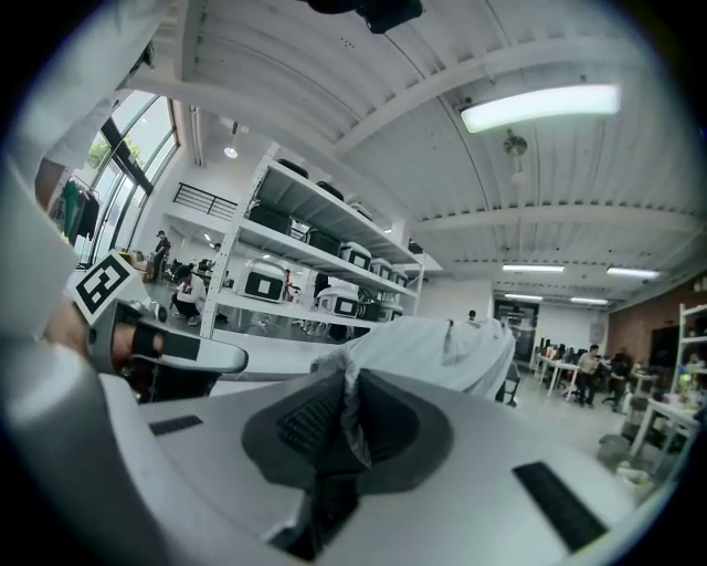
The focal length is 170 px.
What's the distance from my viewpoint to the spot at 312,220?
Around 1.569 m

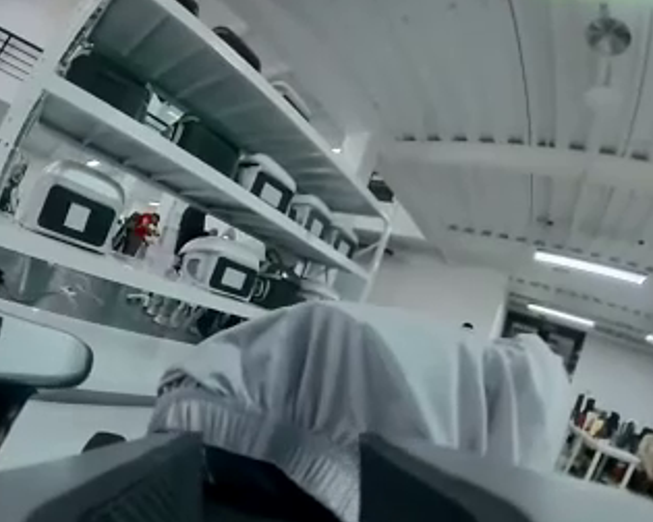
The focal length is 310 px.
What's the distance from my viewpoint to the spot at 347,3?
Around 1.691 m

